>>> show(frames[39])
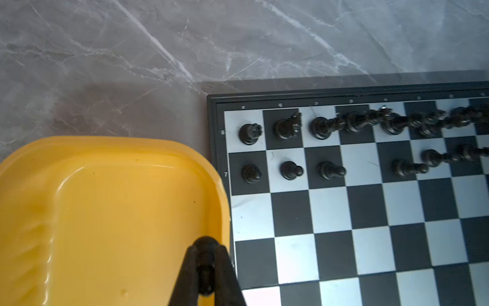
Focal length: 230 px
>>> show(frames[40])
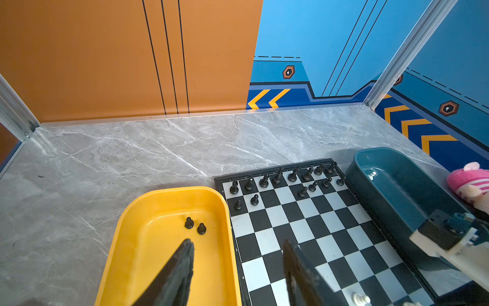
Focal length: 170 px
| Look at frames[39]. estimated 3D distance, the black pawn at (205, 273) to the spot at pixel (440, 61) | 33.9 centimetres |
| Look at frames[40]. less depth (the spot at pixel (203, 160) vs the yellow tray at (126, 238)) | The yellow tray at (126, 238) |
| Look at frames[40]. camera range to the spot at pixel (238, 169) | 42.2 centimetres |
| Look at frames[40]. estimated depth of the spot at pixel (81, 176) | 36.0 centimetres |
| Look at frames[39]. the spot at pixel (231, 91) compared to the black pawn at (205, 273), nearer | The black pawn at (205, 273) |
